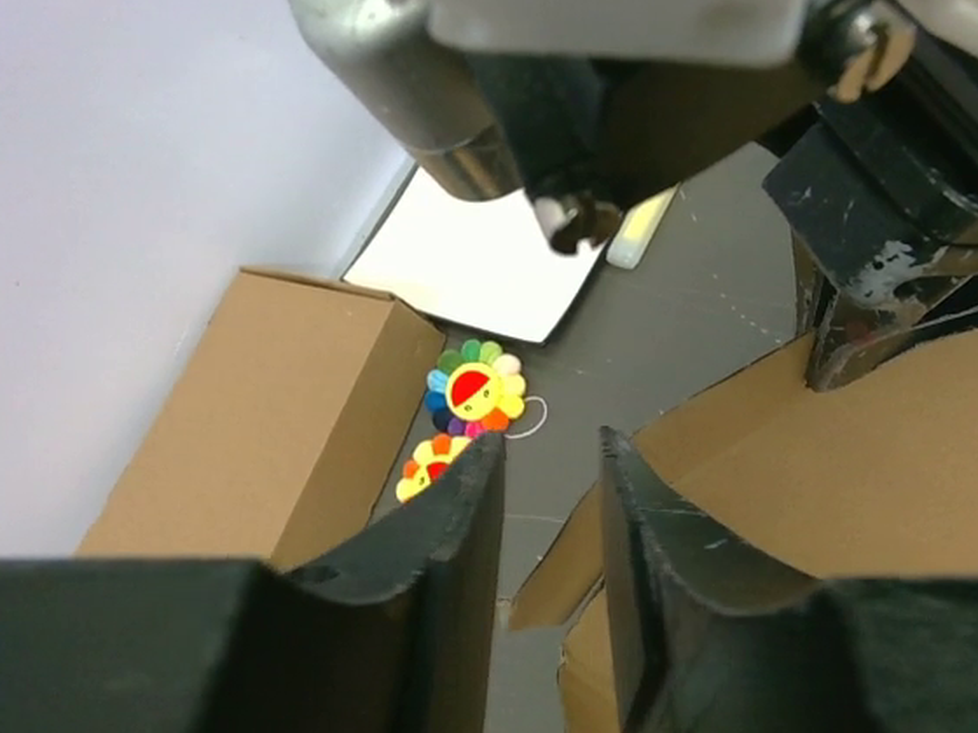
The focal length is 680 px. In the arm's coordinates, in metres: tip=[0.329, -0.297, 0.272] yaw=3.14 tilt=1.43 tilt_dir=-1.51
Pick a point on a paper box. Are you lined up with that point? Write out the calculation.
Paper box: at (266, 456)
Going straight down, the gripper lands at: (744, 605)
Offset right in the image ≈ -0.296 m
Offset up in the image ≈ 0.118 m
Image right, in the arm's axes = (cos(yaw), sin(yaw)) = (cos(3.14), sin(3.14)) = (-1.000, 0.002)
Image up, in the arm's axes = (-sin(yaw), cos(yaw)) = (-0.002, -1.000)
Move = offset right · image right + offset up · image up = -0.296 · (-1.000, 0.002) + 0.118 · (-0.002, -1.000) = (0.296, -0.119) m
Target = tip + move = (0.329, -0.297) + (0.296, -0.119) = (0.625, -0.416) m
Length of the move = √(0.296² + (-0.119)²) = 0.319 m
Lined up (within 0.02 m)? 0.319 ≥ 0.02, so no
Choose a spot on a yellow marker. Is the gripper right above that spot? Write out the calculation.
Yellow marker: at (643, 224)
Going straight down, the gripper lands at: (744, 605)
Offset right in the image ≈ -0.037 m
Offset up in the image ≈ 0.262 m
Image right, in the arm's axes = (cos(yaw), sin(yaw)) = (cos(3.14), sin(3.14)) = (-1.000, 0.002)
Image up, in the arm's axes = (-sin(yaw), cos(yaw)) = (-0.002, -1.000)
Move = offset right · image right + offset up · image up = -0.037 · (-1.000, 0.002) + 0.262 · (-0.002, -1.000) = (0.036, -0.262) m
Target = tip + move = (0.329, -0.297) + (0.036, -0.262) = (0.365, -0.559) m
Length of the move = √(0.036² + (-0.262)²) = 0.264 m
Lined up (within 0.02 m)? 0.264 ≥ 0.02, so no
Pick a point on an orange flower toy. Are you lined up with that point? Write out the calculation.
Orange flower toy: at (475, 383)
Going straight down, the gripper lands at: (744, 605)
Offset right in the image ≈ -0.160 m
Offset up in the image ≈ 0.162 m
Image right, in the arm's axes = (cos(yaw), sin(yaw)) = (cos(3.14), sin(3.14)) = (-1.000, 0.002)
Image up, in the arm's axes = (-sin(yaw), cos(yaw)) = (-0.002, -1.000)
Move = offset right · image right + offset up · image up = -0.160 · (-1.000, 0.002) + 0.162 · (-0.002, -1.000) = (0.160, -0.162) m
Target = tip + move = (0.329, -0.297) + (0.160, -0.162) = (0.489, -0.459) m
Length of the move = √(0.160² + (-0.162)²) = 0.228 m
Lined up (within 0.02 m)? 0.228 ≥ 0.02, so no
